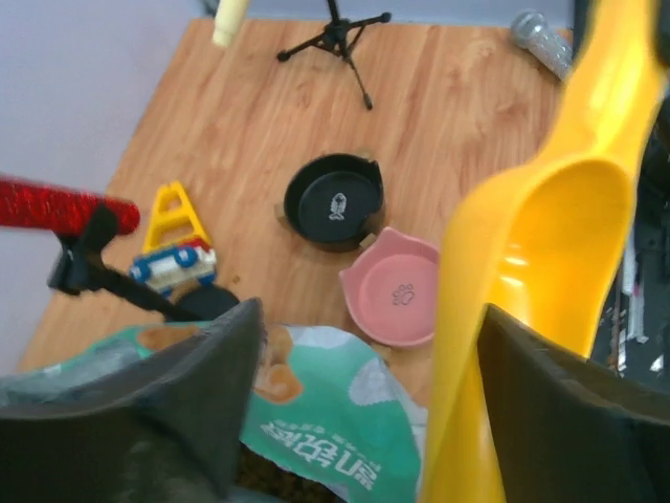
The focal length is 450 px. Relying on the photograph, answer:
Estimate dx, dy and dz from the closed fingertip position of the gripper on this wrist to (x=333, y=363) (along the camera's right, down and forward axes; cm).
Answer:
(-1.2, 6.2, 17.9)

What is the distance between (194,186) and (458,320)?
63.7 centimetres

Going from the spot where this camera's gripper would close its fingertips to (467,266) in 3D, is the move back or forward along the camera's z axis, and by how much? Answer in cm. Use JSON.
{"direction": "back", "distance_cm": 2.8}

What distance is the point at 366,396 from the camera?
11.04 inches

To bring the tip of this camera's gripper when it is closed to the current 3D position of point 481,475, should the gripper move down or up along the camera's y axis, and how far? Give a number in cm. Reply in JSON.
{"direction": "down", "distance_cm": 4.5}

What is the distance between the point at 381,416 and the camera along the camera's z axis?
0.868 feet

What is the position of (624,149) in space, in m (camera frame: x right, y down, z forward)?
(0.083, -0.029, 0.123)

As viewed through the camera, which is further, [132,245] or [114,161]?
[114,161]

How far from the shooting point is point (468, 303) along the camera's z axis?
0.377 feet

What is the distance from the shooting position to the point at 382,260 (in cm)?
54.0

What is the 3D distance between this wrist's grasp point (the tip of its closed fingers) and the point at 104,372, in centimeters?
13.6

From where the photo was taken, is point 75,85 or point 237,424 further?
point 75,85

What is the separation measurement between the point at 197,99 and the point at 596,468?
80.2 centimetres

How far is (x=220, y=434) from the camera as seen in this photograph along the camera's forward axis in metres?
0.109

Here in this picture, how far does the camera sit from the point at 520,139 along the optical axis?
0.593 m

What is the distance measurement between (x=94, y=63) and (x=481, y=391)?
0.751 m

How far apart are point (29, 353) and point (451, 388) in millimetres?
702

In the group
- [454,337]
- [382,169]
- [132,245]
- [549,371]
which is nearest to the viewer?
[549,371]

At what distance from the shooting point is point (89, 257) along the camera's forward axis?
0.405 m

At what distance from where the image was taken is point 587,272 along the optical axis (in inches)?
5.58

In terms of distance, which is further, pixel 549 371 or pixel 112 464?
pixel 549 371

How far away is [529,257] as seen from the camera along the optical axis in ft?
0.491

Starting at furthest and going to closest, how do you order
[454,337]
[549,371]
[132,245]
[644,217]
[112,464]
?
[132,245] > [644,217] > [454,337] > [549,371] > [112,464]

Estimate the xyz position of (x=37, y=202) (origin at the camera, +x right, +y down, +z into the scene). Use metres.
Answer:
(-0.226, -0.037, 0.363)

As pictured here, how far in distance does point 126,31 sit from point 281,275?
1.538 ft

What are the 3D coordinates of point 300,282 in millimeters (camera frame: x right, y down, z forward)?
(-42, 40, 589)

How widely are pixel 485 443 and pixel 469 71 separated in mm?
644
